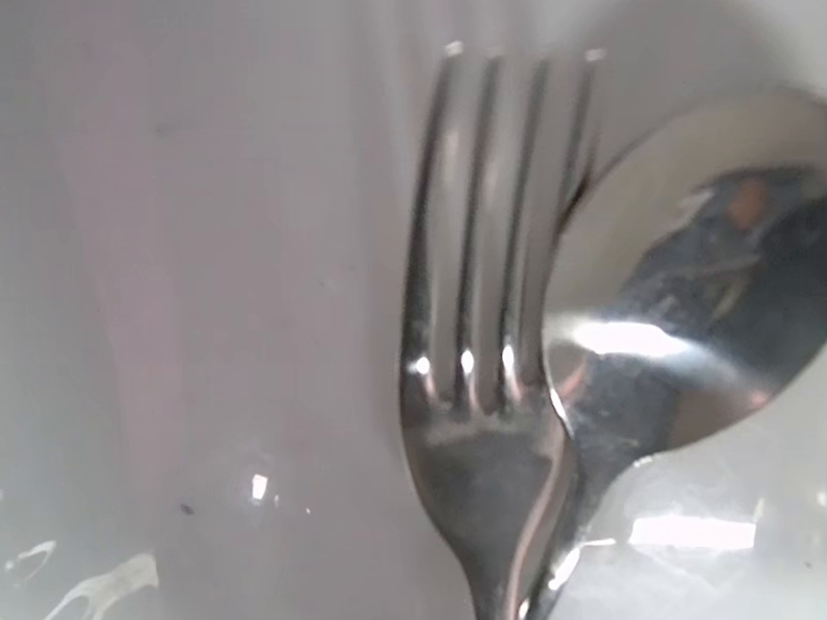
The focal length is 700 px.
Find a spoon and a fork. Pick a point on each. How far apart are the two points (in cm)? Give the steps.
Spoon: at (715, 246), depth ≈ 7.3 cm
Fork: at (478, 419), depth ≈ 9.0 cm
Offset across the image ≈ 3.0 cm
Depth offset = 9.0 − 7.3 = 1.7 cm
Straight-line distance = √(offset across the image² + depth offset²) = √(3.0² + 1.7²) = 3.4 cm
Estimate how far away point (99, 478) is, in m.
0.096
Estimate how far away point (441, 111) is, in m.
0.082
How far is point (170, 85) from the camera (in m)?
0.079
